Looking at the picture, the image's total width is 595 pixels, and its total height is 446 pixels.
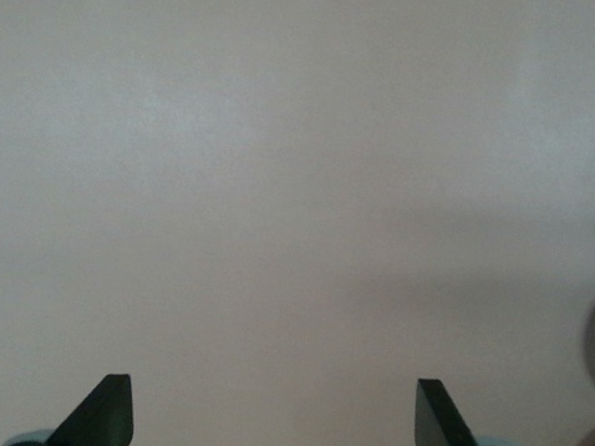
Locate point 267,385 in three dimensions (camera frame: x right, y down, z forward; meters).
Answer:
(-0.040, 0.214, 0.636)

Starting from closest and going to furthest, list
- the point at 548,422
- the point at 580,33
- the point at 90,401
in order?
1. the point at 90,401
2. the point at 580,33
3. the point at 548,422

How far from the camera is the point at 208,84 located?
0.594 metres

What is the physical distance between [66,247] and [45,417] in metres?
0.236

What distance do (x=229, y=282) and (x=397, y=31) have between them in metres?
0.374

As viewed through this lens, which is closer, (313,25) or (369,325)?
(313,25)

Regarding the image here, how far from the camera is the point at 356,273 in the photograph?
61.6cm

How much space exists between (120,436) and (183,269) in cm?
48.5

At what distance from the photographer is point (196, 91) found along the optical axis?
59.5 centimetres

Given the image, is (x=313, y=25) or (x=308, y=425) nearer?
(x=313, y=25)

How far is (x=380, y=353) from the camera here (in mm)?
627

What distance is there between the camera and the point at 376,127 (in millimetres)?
594

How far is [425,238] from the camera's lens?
608 mm

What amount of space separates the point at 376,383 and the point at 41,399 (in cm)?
44.7

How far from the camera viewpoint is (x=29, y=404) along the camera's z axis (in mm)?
649

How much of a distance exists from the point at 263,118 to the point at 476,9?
0.952 ft

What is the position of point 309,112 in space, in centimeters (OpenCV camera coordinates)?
(1.5, -13.6, 59.4)

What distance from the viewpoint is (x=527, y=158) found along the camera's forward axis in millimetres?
594

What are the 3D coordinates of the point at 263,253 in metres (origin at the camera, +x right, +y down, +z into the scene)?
(-0.043, 0.039, 0.616)

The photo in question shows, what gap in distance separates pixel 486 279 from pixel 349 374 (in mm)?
215

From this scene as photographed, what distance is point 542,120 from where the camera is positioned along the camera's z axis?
1.928 ft

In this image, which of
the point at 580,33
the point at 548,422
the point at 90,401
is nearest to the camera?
the point at 90,401

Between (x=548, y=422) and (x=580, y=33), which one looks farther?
(x=548, y=422)
